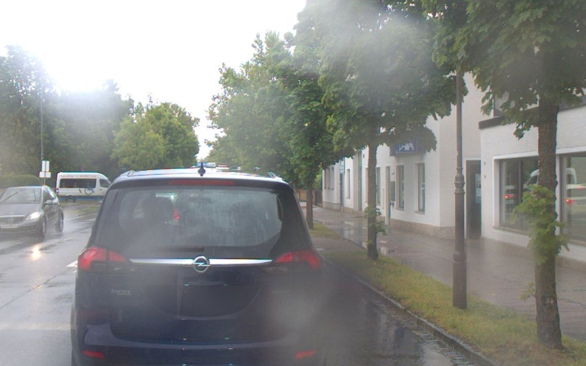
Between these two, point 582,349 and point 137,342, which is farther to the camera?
point 582,349

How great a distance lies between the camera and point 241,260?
5142 mm

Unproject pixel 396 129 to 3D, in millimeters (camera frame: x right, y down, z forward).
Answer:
(2057, -1015, 16402)

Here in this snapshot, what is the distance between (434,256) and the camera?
61.7 feet

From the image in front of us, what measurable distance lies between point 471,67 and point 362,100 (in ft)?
24.2

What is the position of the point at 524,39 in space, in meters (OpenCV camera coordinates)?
(1.86, -1.10, 6.71)

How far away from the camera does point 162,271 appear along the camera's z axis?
5.11 meters

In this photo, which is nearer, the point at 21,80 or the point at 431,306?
the point at 431,306

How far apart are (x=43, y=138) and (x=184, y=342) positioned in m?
49.4

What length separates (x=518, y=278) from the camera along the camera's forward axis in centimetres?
1376

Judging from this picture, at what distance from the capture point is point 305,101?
29714 mm

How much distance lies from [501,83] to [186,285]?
366 cm

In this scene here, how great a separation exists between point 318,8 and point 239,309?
1090 cm

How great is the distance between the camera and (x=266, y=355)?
5.12m

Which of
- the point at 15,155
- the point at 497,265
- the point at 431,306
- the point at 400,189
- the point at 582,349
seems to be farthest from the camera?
the point at 15,155

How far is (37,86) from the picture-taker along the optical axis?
2209 inches

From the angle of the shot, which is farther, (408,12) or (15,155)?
(15,155)

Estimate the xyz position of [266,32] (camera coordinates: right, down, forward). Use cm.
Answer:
(-189, -1019, 5763)

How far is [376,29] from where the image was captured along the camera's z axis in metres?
16.5

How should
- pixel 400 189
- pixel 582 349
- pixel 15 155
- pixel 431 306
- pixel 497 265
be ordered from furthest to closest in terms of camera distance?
1. pixel 15 155
2. pixel 400 189
3. pixel 497 265
4. pixel 431 306
5. pixel 582 349

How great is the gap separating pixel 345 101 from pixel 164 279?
10784mm

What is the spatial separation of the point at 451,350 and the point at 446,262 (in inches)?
353

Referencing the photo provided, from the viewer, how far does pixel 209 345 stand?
5.06 metres
